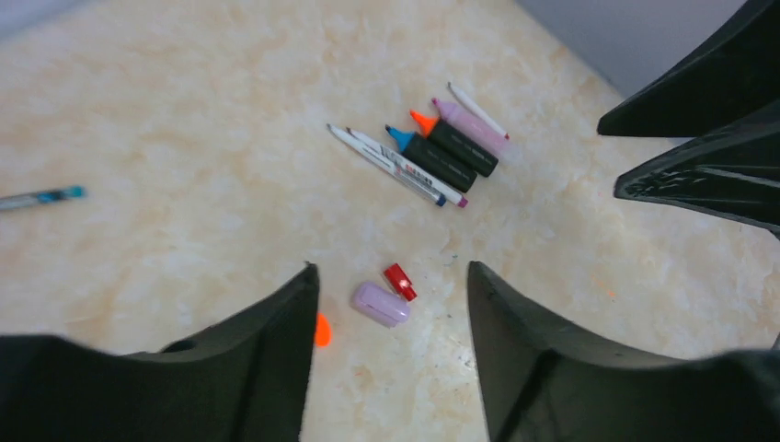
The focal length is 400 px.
How far does the hand have to reach forward to get level with the highlighter seen at (x=440, y=133)? Tell me briefly.
Answer: 23.2 centimetres ahead.
Is the highlighter seen at (x=440, y=133) further left than the gripper is? True or false?
Answer: False
Tool tip moves 5 centimetres along its heading. Still short of the red cap afterwards? True or false?
Answer: True
